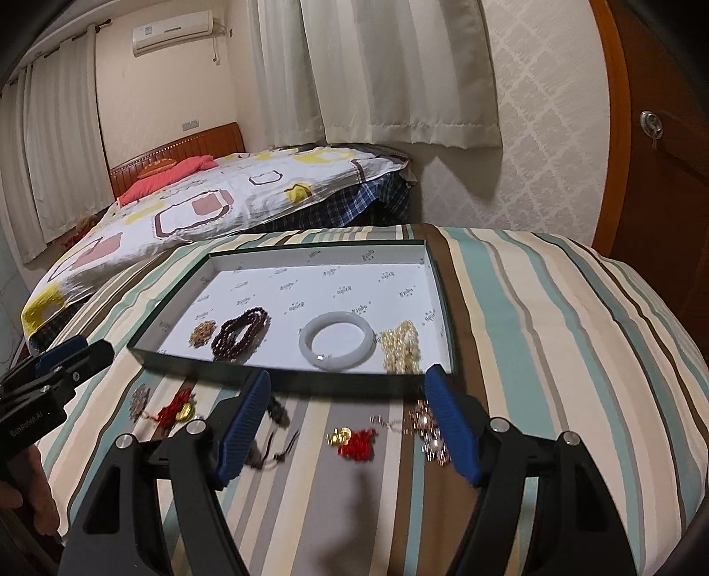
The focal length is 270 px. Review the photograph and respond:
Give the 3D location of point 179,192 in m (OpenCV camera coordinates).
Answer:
(-0.754, -0.505, 0.987)

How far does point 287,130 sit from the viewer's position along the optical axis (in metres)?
1.26

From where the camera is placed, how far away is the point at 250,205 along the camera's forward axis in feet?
2.42

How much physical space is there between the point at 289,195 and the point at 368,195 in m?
0.26

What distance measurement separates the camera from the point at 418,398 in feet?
0.64

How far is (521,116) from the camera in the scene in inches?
20.02

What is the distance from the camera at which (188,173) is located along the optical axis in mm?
1708

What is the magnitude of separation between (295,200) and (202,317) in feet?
1.87

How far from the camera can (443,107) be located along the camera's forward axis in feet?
2.02

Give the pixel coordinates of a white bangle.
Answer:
[336, 344]

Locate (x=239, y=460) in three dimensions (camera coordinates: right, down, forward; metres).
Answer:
(-0.034, 0.051, 0.073)

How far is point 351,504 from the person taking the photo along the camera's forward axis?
140 mm

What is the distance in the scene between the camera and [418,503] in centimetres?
13.4

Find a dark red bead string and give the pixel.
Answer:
(241,332)

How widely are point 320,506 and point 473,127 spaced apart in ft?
2.83

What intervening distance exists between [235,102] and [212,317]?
2851 mm

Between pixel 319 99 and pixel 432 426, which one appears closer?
pixel 432 426

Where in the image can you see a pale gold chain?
(401, 348)

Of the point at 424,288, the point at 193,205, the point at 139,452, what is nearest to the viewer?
the point at 139,452

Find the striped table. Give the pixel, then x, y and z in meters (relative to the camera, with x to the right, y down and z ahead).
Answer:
[553,310], at (0.244, 0.007, 0.251)

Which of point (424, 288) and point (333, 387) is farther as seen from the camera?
point (424, 288)
